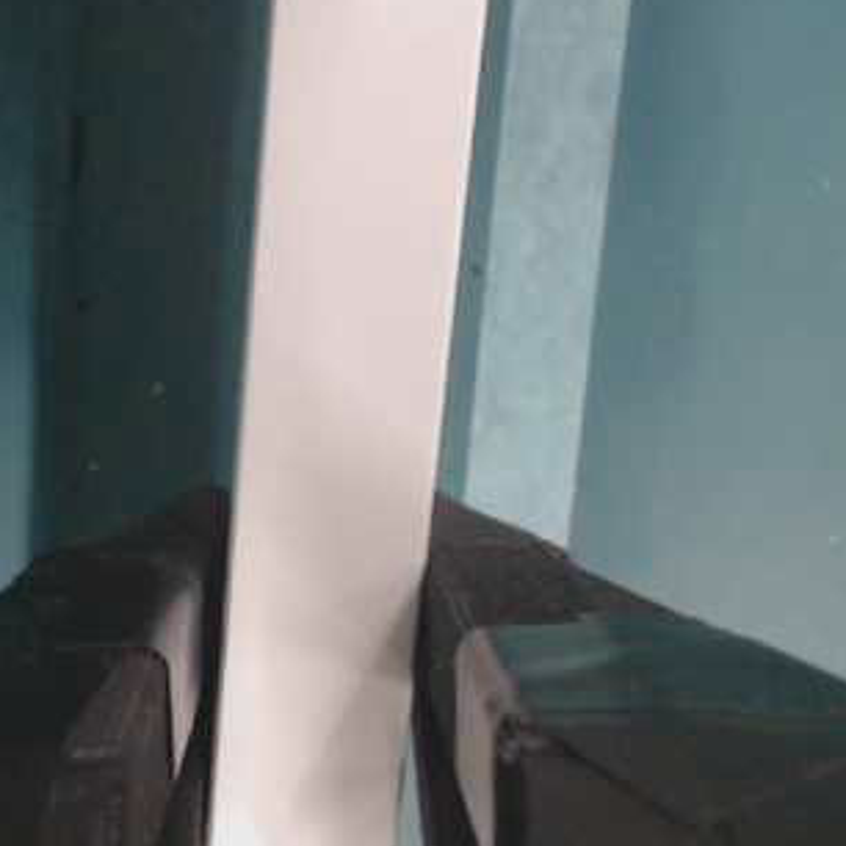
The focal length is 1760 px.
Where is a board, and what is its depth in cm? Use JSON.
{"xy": [371, 219], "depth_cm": 11.8}
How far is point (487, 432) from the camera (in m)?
0.16
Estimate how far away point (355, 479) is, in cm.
12.2
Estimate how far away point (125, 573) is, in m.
0.12
